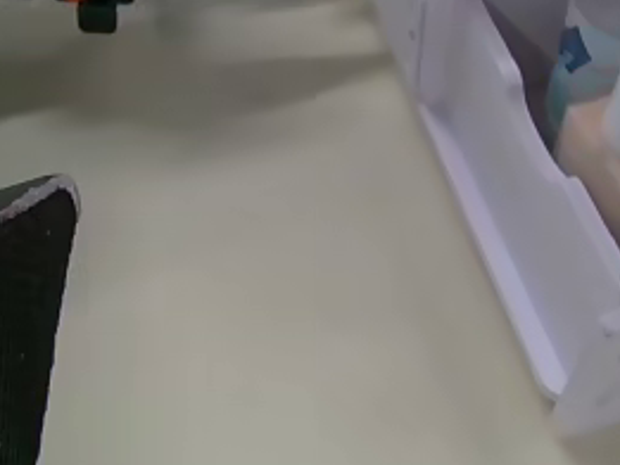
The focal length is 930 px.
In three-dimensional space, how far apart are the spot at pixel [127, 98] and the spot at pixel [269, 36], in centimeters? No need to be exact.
~6 centimeters.
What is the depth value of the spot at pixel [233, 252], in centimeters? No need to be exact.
~30 centimeters.
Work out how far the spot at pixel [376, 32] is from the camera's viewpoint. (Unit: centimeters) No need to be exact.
~34 centimeters.
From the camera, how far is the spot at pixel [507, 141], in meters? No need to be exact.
~0.25 meters.
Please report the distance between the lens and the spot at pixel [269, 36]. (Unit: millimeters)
~346 millimeters.
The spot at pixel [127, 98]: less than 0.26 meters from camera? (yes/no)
No.
